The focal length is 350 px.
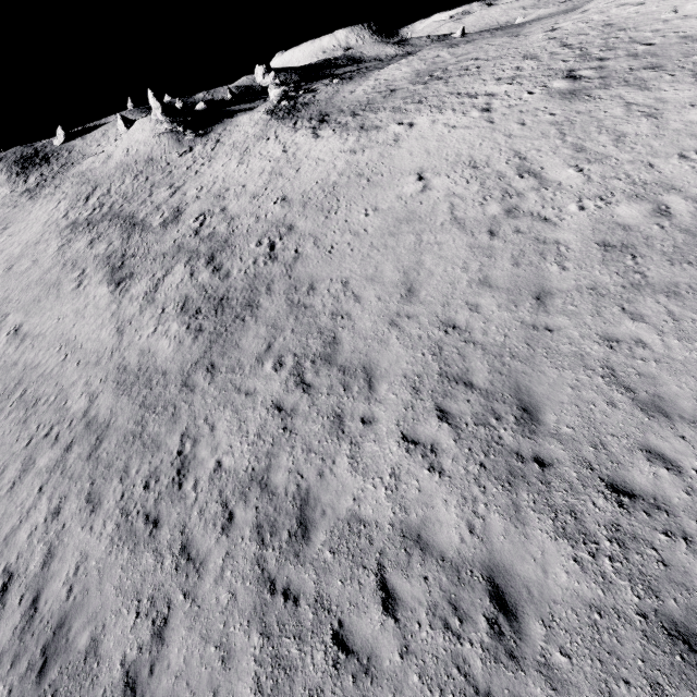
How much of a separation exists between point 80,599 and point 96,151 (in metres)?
64.2

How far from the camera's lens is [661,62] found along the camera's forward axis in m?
17.1

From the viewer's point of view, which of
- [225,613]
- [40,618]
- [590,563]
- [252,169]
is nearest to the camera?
[590,563]

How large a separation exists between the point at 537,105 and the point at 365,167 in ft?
32.0

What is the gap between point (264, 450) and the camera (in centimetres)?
948

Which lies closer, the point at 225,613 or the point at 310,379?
the point at 225,613

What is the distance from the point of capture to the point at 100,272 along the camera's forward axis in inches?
833

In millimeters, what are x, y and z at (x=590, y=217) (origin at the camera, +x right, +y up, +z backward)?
(8583, 4648, -12344)

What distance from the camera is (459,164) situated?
692 inches

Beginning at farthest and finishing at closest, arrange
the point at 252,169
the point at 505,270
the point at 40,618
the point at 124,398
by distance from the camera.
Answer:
the point at 252,169
the point at 124,398
the point at 505,270
the point at 40,618

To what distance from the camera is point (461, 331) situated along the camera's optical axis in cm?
1060

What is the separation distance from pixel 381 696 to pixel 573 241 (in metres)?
13.2

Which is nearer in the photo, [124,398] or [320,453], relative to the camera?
[320,453]

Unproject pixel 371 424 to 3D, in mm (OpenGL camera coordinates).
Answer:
(614, -1985, -9141)

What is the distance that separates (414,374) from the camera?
9.91 m

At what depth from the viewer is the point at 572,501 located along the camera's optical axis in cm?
671

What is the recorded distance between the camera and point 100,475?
10.4 meters

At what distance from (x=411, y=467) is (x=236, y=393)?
6.12 metres

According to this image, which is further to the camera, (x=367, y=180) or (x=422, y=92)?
(x=422, y=92)

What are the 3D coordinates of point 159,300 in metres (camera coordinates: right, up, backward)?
(-9.14, 2.34, -16.86)

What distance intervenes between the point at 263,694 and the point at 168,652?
7.09ft

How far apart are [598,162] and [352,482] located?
15.8m

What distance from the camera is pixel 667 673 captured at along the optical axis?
4.88 m
